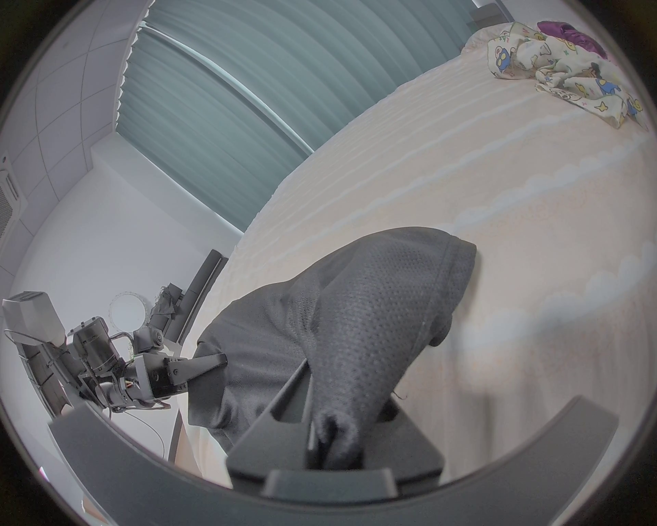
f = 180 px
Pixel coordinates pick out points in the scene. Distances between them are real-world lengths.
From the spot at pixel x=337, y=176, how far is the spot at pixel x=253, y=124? 144.9 centimetres.
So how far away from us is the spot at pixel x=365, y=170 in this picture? 26.7 centimetres.
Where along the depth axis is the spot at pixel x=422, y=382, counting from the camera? 7.2 centimetres.
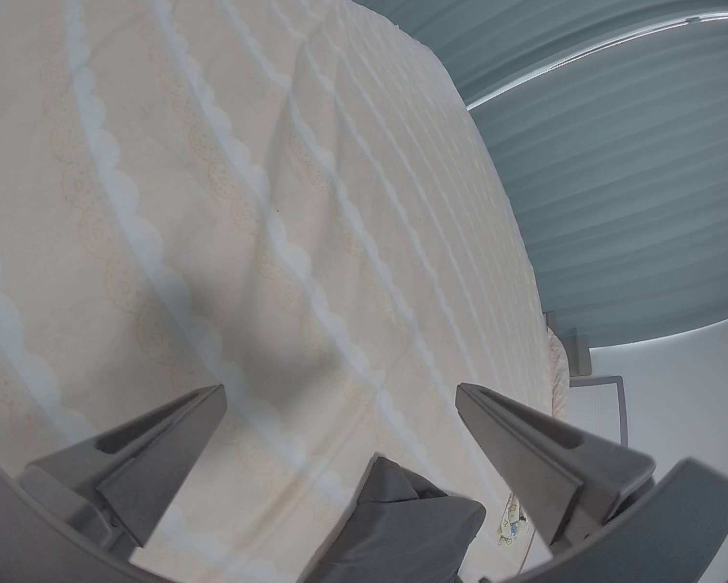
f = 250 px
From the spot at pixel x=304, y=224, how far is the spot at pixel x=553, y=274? 169.1 centimetres.
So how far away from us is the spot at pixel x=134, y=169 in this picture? 8.4 centimetres.
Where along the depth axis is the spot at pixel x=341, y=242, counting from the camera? 18.6 centimetres.
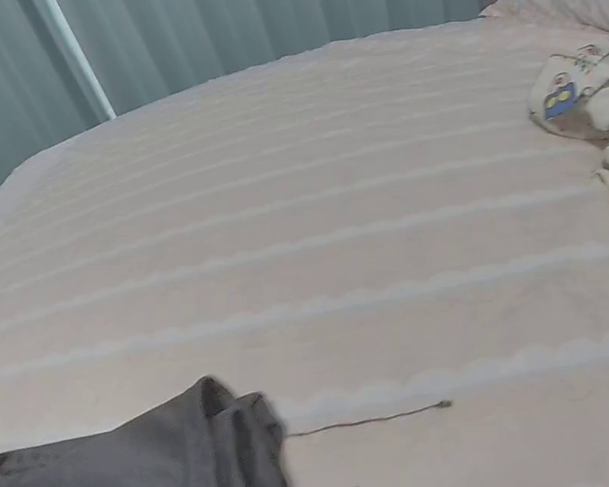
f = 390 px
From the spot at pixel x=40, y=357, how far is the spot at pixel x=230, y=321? 18.0 centimetres.
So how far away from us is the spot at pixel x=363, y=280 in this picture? 27.3 centimetres.
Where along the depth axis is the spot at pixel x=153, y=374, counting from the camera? 23.8 centimetres.
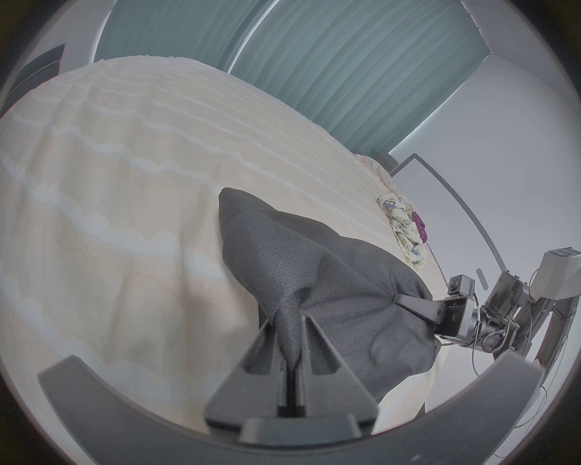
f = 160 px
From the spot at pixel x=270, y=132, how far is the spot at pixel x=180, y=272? 35.3 centimetres.
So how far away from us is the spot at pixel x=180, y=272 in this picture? 8.5 centimetres.
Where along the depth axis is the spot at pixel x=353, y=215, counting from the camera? 31.8 centimetres.
